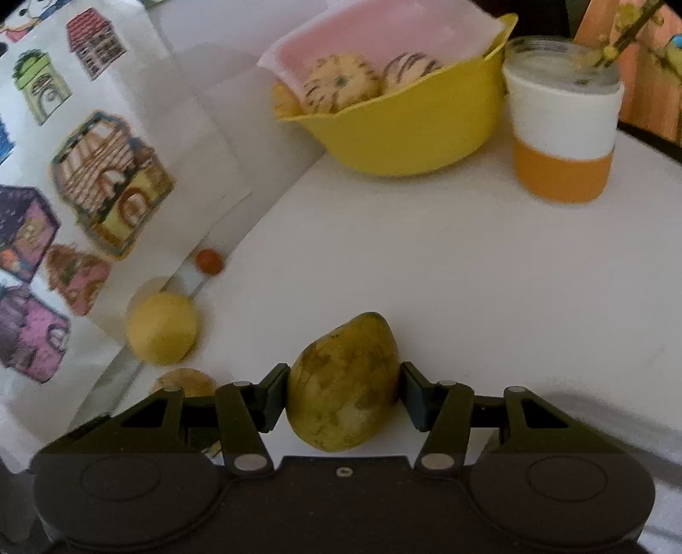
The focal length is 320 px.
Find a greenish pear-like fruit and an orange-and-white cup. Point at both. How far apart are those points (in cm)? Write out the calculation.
Greenish pear-like fruit: at (342, 391), depth: about 11.0 cm
Orange-and-white cup: at (564, 105), depth: about 12.2 cm
Offset in the image plane: about 18.6 cm
Depth offset = 12.2 - 11.0 = 1.2 cm
Straight-line distance = sqrt(offset in the image plane^2 + depth offset^2) = sqrt(18.6^2 + 1.2^2) = 18.6 cm
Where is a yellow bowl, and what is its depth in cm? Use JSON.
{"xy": [420, 128], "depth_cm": 18.2}
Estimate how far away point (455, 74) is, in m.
0.143
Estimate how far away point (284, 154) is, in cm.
29.5
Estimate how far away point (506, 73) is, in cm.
14.3
